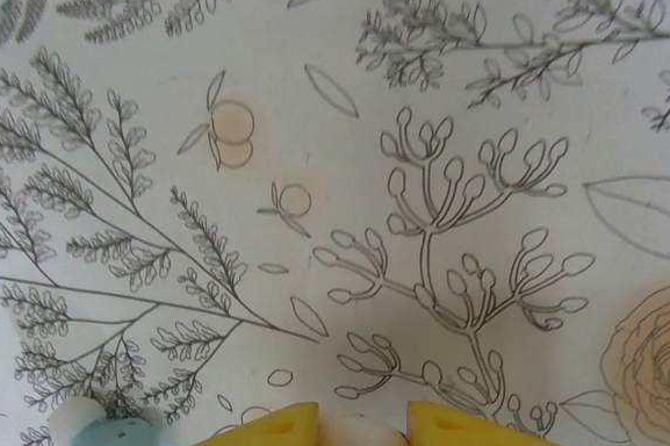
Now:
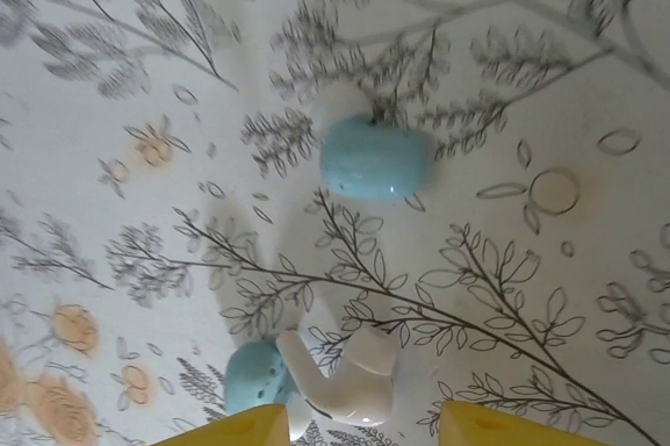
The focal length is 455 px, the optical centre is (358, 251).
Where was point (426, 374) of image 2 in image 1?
out of view
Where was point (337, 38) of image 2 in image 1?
[59, 361]
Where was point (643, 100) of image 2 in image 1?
[279, 346]
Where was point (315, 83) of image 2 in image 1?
[59, 395]
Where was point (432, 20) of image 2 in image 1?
[117, 332]
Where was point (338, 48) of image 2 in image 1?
[63, 367]
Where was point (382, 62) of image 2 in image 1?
[98, 368]
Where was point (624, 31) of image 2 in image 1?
[242, 307]
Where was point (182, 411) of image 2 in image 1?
out of view
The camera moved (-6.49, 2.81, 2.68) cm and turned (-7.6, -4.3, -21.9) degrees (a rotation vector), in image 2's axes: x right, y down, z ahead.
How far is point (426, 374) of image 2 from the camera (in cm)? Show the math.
Match in image 1: out of view, so can't triangulate
Depth by eye: about 10.8 cm
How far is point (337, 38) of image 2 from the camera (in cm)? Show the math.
Match in image 1: (59, 361)
Lens distortion: small
With the camera's turn undone = (59, 361) rotated by (7.6, 4.3, 21.9) degrees = (100, 191)
Parallax in x = 100 - 337 = -237 px
Pixels from centre = 100 - 358 = -258 px
Depth = (focal length * move right - pixels from centre * move ahead) / parallax = (455 * (-6.49) - (-258) * 2.68) / (-237) = (-2952.95 - (-691.44)) / (-237) = -2261.51 / (-237) = 9.5 cm
